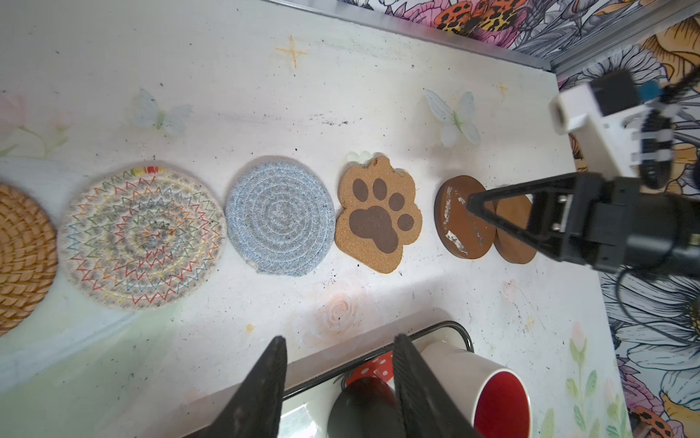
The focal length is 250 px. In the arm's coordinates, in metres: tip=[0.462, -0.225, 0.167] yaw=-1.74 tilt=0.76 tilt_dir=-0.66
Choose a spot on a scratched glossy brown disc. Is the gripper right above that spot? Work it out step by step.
Scratched glossy brown disc: at (465, 233)
Going straight down, the gripper lands at: (273, 299)
Offset right in the image ~ 0.250 m
Offset up in the image ~ 0.065 m
Image right, in the arm's axes = (cos(yaw), sin(yaw)) = (cos(-1.74), sin(-1.74)) = (-0.168, -0.986)
Image up, in the arm's axes = (-sin(yaw), cos(yaw)) = (0.986, -0.168)
Move = offset right * image right + offset up * image up = 0.250 * (-0.168, -0.986) + 0.065 * (0.986, -0.168) = (0.022, -0.257) m
Goal = tip + move = (0.462, -0.225) + (0.022, -0.257) = (0.484, -0.482) m
Length of the move = sqrt(0.022**2 + (-0.257)**2) = 0.258 m
Lined up (within 0.02 m)? 0.258 >= 0.02, so no
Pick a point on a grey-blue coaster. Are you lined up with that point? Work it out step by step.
Grey-blue coaster: at (280, 212)
Going straight down, the gripper lands at: (273, 299)
Offset right in the image ~ 0.003 m
Offset up in the image ~ 0.077 m
Image right, in the arm's axes = (cos(yaw), sin(yaw)) = (cos(-1.74), sin(-1.74)) = (-0.168, -0.986)
Image up, in the arm's axes = (-sin(yaw), cos(yaw)) = (0.986, -0.168)
Move = offset right * image right + offset up * image up = 0.003 * (-0.168, -0.986) + 0.077 * (0.986, -0.168) = (0.075, -0.016) m
Goal = tip + move = (0.462, -0.225) + (0.075, -0.016) = (0.537, -0.241) m
Length of the move = sqrt(0.075**2 + (-0.016)**2) = 0.077 m
Lined up (within 0.02 m)? 0.077 >= 0.02, so no
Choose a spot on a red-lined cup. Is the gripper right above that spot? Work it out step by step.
Red-lined cup: at (472, 388)
Going straight down, the gripper lands at: (273, 299)
Offset right in the image ~ 0.161 m
Offset up in the image ~ -0.071 m
Image right, in the arm's axes = (cos(yaw), sin(yaw)) = (cos(-1.74), sin(-1.74)) = (-0.168, -0.986)
Image up, in the arm's axes = (-sin(yaw), cos(yaw)) = (0.986, -0.168)
Move = offset right * image right + offset up * image up = 0.161 * (-0.168, -0.986) + (-0.071) * (0.986, -0.168) = (-0.097, -0.147) m
Goal = tip + move = (0.462, -0.225) + (-0.097, -0.147) = (0.365, -0.372) m
Length of the move = sqrt((-0.097)**2 + (-0.147)**2) = 0.176 m
Lined up (within 0.02 m)? 0.176 >= 0.02, so no
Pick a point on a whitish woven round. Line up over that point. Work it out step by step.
Whitish woven round: at (142, 231)
Going straight down, the gripper lands at: (273, 299)
Offset right in the image ~ -0.103 m
Offset up in the image ~ 0.054 m
Image right, in the arm's axes = (cos(yaw), sin(yaw)) = (cos(-1.74), sin(-1.74)) = (-0.168, -0.986)
Image up, in the arm's axes = (-sin(yaw), cos(yaw)) = (0.986, -0.168)
Move = offset right * image right + offset up * image up = -0.103 * (-0.168, -0.986) + 0.054 * (0.986, -0.168) = (0.071, 0.092) m
Goal = tip + move = (0.462, -0.225) + (0.071, 0.092) = (0.533, -0.133) m
Length of the move = sqrt(0.071**2 + 0.092**2) = 0.116 m
Lined up before the move (within 0.02 m)? 0.116 >= 0.02, so no
